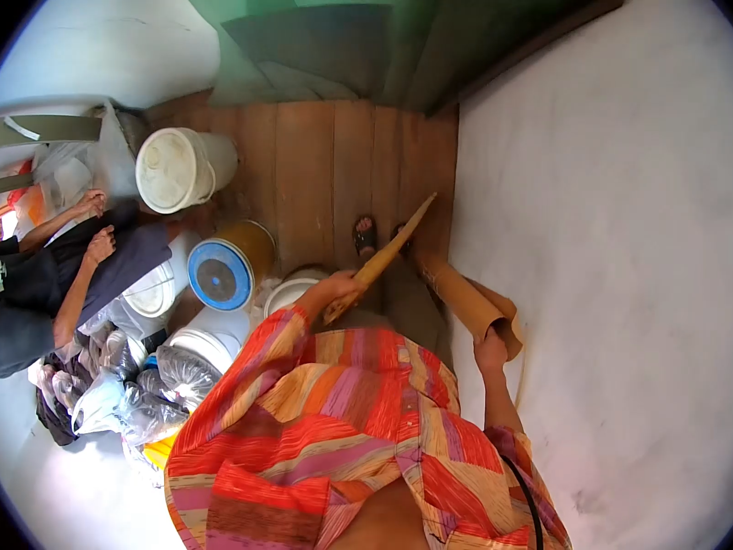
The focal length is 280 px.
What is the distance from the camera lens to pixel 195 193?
32.61 inches

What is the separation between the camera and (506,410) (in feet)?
1.451

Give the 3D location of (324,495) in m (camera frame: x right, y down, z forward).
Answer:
(-0.029, 0.142, 0.138)

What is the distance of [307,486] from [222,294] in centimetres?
103.2

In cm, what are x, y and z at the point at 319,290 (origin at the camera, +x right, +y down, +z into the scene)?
(-9.2, 3.1, 54.9)

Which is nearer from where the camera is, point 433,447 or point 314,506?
point 314,506

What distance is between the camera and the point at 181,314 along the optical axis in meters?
1.405

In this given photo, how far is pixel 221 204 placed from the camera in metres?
1.164

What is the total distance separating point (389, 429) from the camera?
9.34 inches

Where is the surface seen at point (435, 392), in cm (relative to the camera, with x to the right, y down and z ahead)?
(11.5, 19.9, 43.8)

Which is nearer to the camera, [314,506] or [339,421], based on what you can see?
[314,506]

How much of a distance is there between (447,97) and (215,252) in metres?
1.008

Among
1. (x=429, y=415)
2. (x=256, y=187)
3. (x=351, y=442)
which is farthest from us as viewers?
(x=256, y=187)

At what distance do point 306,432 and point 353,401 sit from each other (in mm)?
64

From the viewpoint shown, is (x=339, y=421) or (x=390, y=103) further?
(x=390, y=103)

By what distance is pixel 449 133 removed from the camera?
41.50 inches

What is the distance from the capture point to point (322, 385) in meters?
0.270

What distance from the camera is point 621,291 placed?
0.318 meters

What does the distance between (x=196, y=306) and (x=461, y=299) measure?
139.7cm

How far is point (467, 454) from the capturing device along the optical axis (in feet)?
0.727

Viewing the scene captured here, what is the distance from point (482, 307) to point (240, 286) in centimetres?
83.5

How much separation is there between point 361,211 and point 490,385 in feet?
2.907

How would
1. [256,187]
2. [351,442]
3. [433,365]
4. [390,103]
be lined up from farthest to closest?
[256,187] > [390,103] > [433,365] > [351,442]
